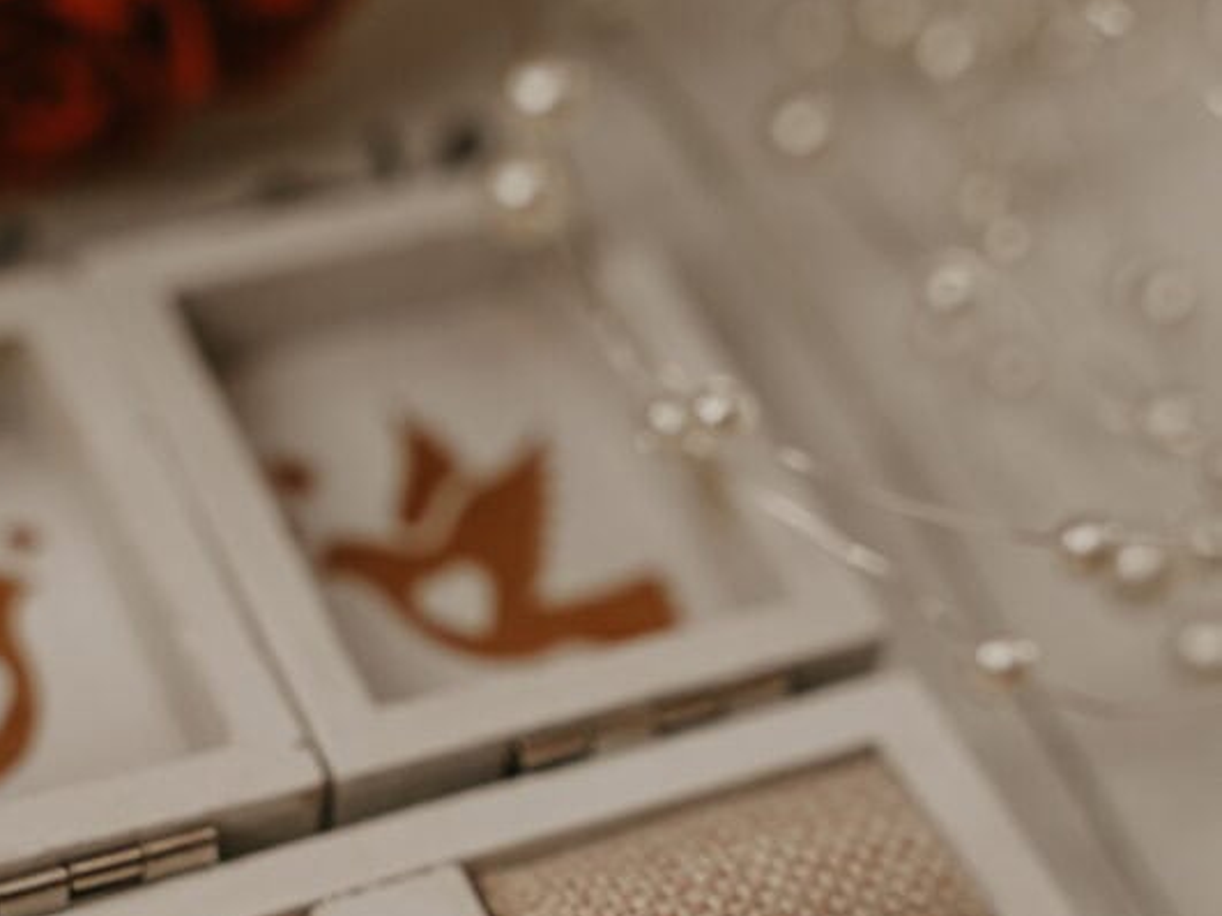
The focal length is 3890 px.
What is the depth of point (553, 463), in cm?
32.3
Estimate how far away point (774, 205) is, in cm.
35.2
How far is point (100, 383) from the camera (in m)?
0.306
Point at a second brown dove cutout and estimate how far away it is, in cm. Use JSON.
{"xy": [493, 555], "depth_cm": 31.4}
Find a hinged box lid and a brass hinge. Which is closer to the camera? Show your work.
Hinged box lid: at (475, 475), depth: about 32.1 cm
Brass hinge: at (60, 884), depth: about 27.7 cm
Compare the depths: 27.7 < 32.1
Answer: brass hinge
